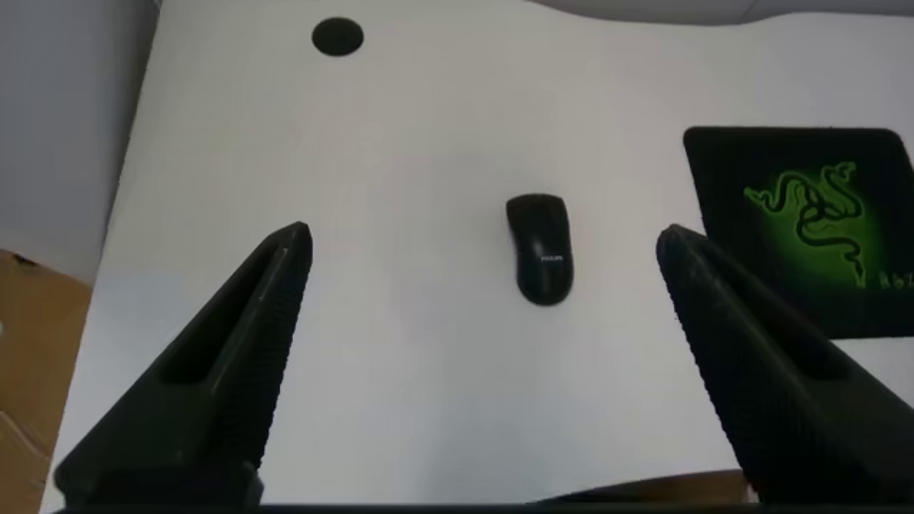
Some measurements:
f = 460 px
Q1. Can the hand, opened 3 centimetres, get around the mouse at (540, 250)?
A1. No

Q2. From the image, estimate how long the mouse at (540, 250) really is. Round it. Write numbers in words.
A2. Eleven centimetres

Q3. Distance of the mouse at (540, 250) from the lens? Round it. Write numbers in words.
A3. Forty-three centimetres

